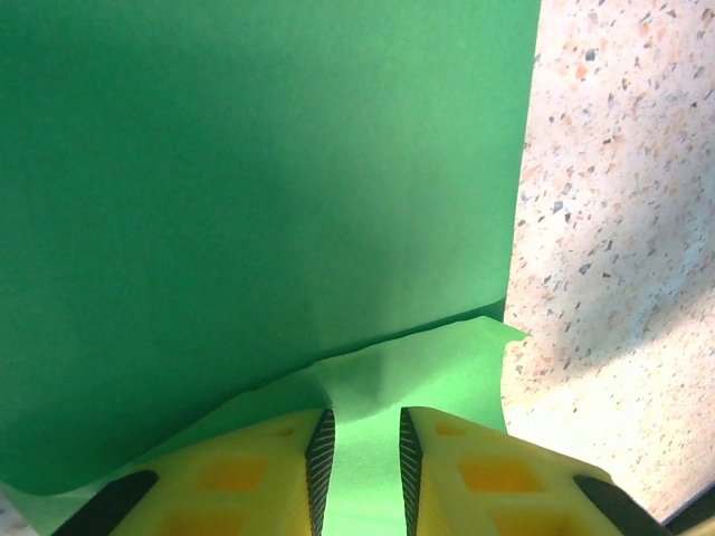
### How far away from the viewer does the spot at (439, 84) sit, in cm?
In camera coordinates, the spot at (439, 84) has a depth of 7cm.

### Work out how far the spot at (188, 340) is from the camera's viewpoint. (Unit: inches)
Measured from the camera, the spot at (188, 340) is 3in away.

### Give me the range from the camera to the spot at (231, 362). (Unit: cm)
In this image, the depth of the spot at (231, 362) is roughly 7cm.

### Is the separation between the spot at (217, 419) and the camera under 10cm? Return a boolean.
true

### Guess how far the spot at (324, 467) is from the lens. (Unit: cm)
The spot at (324, 467) appears at a camera distance of 9cm.

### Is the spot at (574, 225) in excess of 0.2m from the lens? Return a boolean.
false

